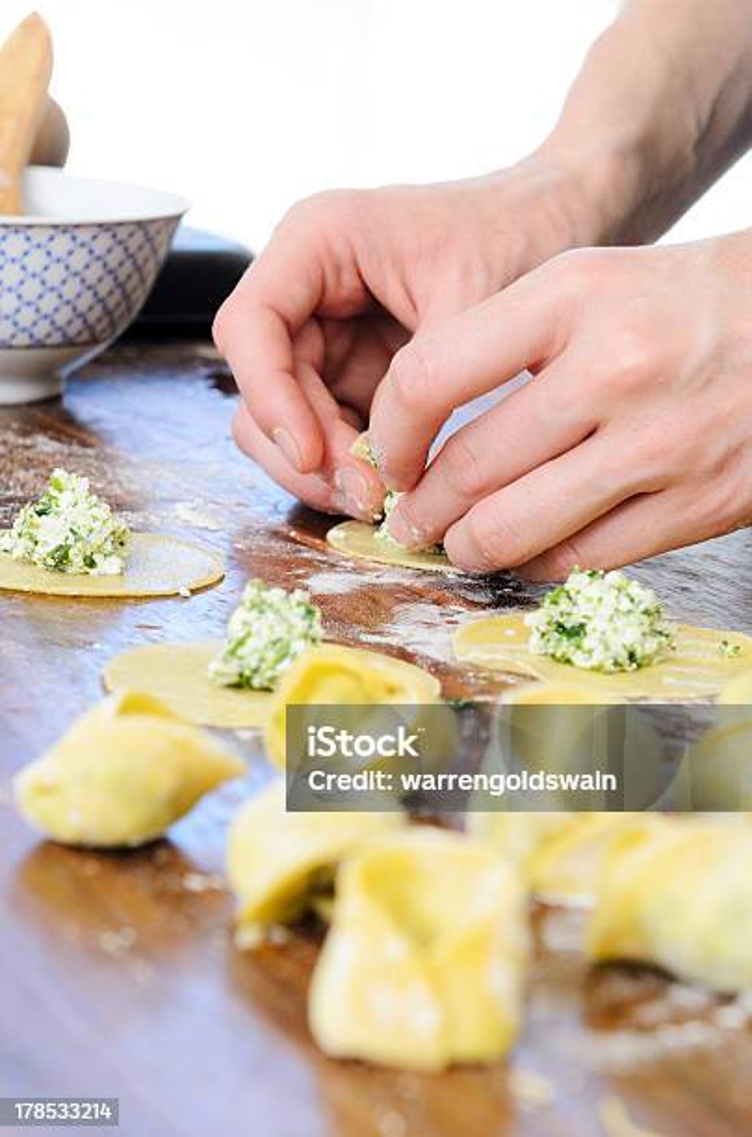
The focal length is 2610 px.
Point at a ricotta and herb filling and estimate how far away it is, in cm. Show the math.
Location: (600, 623)
Edges: (526, 617), (671, 630)
Apparent size = √((671 - 526)² + (630 - 617)²) = 146 px
Physical size ≈ 3.4 cm
Depth = focal length × physical size / apparent size = 2610 × 3.4 / 146 = 60.8 cm
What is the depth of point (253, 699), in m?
0.573
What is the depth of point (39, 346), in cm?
79.9
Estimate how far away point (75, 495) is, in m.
0.659
